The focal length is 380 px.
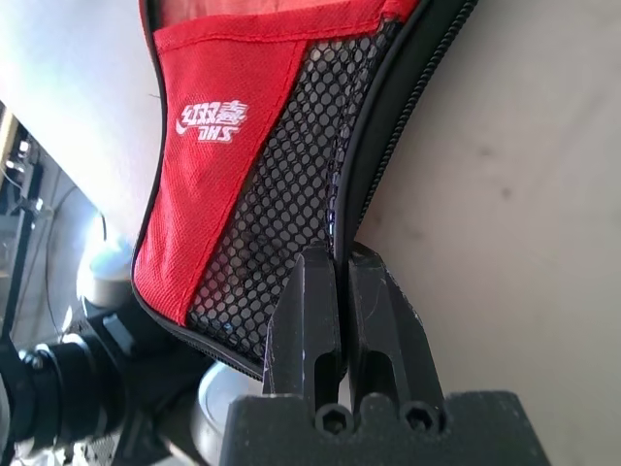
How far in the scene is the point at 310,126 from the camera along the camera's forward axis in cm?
13.2

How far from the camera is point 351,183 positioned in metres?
0.112

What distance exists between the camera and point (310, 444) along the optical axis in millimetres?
56

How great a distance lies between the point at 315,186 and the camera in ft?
0.423

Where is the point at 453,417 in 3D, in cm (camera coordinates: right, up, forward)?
(2.2, -2.8, 5.7)

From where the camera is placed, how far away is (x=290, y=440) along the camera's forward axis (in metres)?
0.056

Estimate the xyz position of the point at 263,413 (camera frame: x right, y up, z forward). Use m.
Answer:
(-0.006, -0.028, 0.059)

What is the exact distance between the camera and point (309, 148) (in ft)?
0.431

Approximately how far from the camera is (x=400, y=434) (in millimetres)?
55

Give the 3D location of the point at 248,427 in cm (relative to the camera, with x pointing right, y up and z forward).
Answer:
(-0.8, -2.9, 5.7)

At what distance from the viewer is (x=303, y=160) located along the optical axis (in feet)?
0.433

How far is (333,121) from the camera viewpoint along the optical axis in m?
0.127
